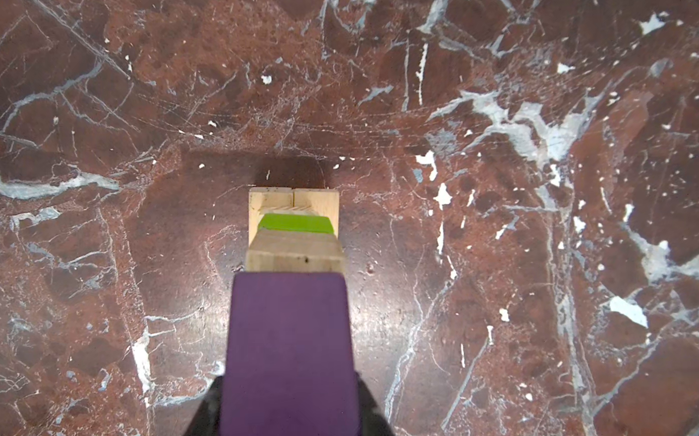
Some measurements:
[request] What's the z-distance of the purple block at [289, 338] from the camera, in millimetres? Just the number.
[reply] 83
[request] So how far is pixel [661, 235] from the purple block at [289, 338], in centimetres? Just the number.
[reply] 25.7
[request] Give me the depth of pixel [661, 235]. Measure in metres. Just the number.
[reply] 0.247
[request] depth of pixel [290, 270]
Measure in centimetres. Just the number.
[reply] 10.0
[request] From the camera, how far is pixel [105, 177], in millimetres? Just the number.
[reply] 195
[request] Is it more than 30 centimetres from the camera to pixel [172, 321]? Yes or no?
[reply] no
